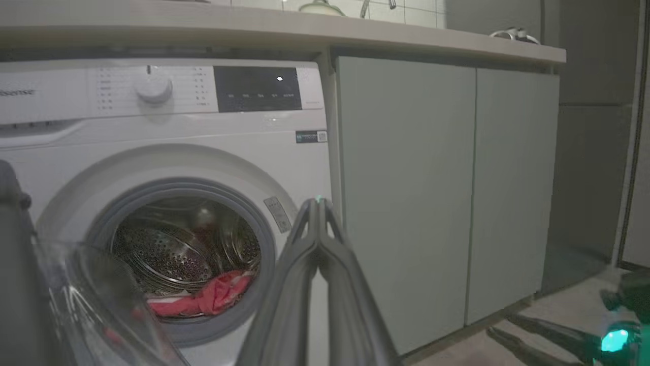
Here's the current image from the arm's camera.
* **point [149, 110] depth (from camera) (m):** 0.421
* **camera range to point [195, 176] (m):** 0.449
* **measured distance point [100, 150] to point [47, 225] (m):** 0.149
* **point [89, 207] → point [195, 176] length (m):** 0.176
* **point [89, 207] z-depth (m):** 0.404
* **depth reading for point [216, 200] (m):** 0.476
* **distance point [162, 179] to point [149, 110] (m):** 0.121
